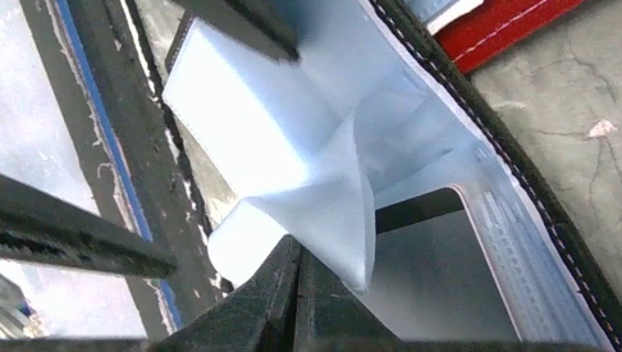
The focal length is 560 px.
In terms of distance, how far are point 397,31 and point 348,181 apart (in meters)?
0.04

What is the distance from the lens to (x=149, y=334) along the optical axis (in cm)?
33.3

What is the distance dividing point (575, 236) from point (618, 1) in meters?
0.04

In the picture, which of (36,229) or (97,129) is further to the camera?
(97,129)

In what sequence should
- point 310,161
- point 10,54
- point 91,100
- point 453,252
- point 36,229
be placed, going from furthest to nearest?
point 10,54 → point 91,100 → point 310,161 → point 453,252 → point 36,229

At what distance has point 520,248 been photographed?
10.9 cm

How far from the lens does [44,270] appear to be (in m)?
0.52

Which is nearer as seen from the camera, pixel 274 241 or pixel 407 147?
pixel 407 147

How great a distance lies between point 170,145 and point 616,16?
0.18m

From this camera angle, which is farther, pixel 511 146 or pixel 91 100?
pixel 91 100

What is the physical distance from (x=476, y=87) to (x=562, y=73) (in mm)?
19

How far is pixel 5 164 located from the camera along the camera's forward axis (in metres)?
0.49

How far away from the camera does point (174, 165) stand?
0.24 meters

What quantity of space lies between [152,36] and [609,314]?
18.0 centimetres

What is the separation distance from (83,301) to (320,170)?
360 mm

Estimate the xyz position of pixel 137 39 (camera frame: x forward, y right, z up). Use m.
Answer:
(0.223, -0.069, 0.055)

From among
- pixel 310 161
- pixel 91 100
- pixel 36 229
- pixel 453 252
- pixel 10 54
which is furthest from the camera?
pixel 10 54

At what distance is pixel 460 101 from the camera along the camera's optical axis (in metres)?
0.11

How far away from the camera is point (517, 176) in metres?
0.11

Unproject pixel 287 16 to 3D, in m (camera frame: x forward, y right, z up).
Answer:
(0.125, -0.005, 0.036)

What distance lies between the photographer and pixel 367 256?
133 mm

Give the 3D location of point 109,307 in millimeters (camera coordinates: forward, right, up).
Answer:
(384, -139, -91)

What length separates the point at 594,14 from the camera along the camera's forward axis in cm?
9.4
